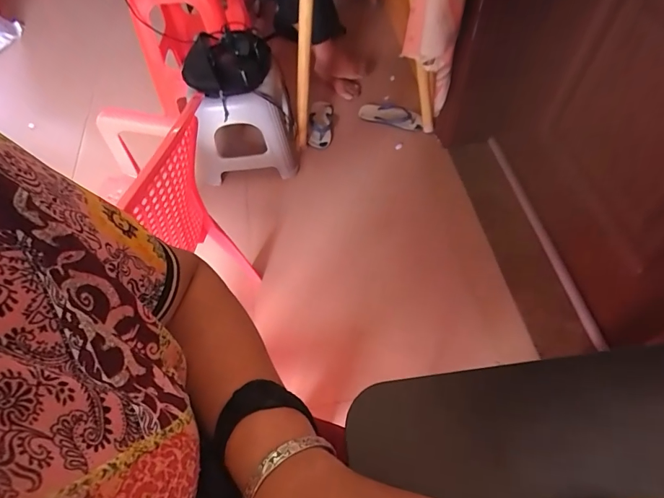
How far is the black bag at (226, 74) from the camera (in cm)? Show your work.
Edge pixels: (253, 32), (197, 91)
Physical size ≈ 22.7 cm
Apparent size = √((253 − 197)² + (91 − 32)²) = 81 px
Focal length ≈ 400 px
Depth = focal length × physical size ÷ apparent size = 400 × 22.7 ÷ 81 = 112.1 cm
